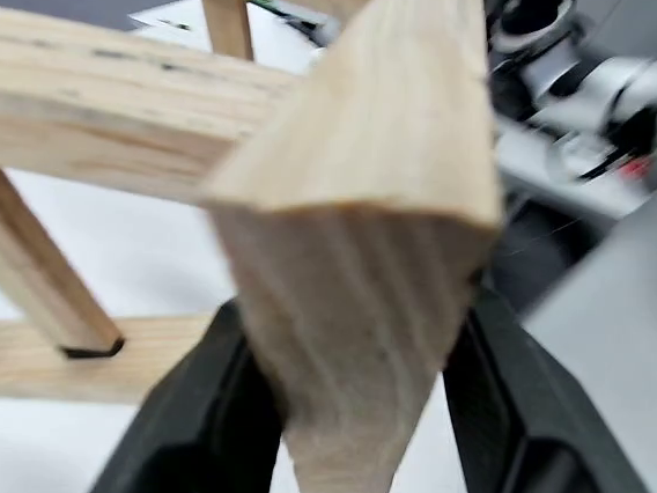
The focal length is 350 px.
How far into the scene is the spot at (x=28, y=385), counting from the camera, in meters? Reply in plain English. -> The spot at (x=28, y=385) is at a depth of 0.132 m.
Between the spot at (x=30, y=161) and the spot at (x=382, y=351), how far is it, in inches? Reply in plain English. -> The distance from the spot at (x=382, y=351) to the spot at (x=30, y=161) is 3.0 in.
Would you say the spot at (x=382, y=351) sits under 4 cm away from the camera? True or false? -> false
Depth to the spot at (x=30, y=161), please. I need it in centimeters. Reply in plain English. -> The depth of the spot at (x=30, y=161) is 7.2 cm.
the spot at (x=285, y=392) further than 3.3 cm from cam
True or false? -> true
